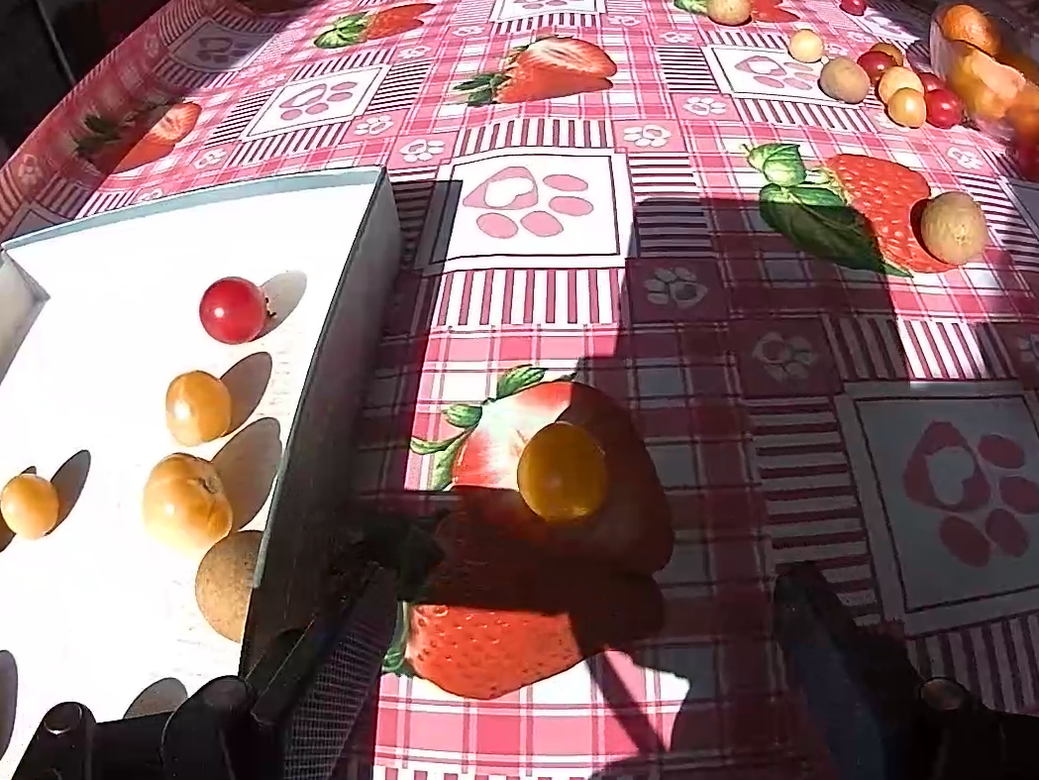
<question>If the photo were rotated 180 degrees, which side of the red cherry tomato at 234,308 would the yellow tomato at 564,472 be on, right or left?</question>
<answer>Left</answer>
<question>To make space for a caption beside the brown longan, away from the yellow tomato at 564,472, should the image be padded on the left or right edge?</question>
<answer>Left</answer>
<question>If I add a logo on one half, which half keeps it off the brown longan, right or left?</question>
<answer>Right</answer>
<question>Suppose you tipped the photo onto its side so its top edge faced right. Which of the yellow tomato at 564,472 or the red cherry tomato at 234,308 would sit nearer the right edge?</question>
<answer>The red cherry tomato</answer>
